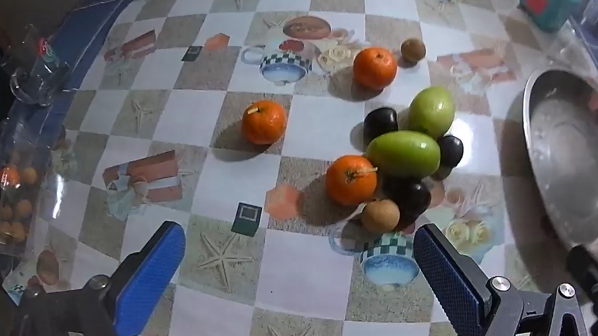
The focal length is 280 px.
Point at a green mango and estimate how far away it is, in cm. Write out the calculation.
Pixel: (400, 153)
Endpoints: (401, 177), (405, 130)
Apparent size = √((405 - 401)² + (177 - 130)²) = 47 px
True size ≈ 3.4 cm
Depth = focal length · true size / apparent size = 280 · 3.4 / 47 = 20.3 cm
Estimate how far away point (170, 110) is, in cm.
26.1
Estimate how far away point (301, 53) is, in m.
0.273
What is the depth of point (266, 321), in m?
0.170
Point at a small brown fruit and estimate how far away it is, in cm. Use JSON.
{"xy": [380, 214], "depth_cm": 17.6}
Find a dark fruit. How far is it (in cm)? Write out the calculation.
Pixel: (380, 121)
Endpoints: (363, 131), (397, 114)
Apparent size = √((397 - 363)² + (131 - 114)²) = 38 px
True size ≈ 3.1 cm
Depth = focal length · true size / apparent size = 280 · 3.1 / 38 = 22.8 cm
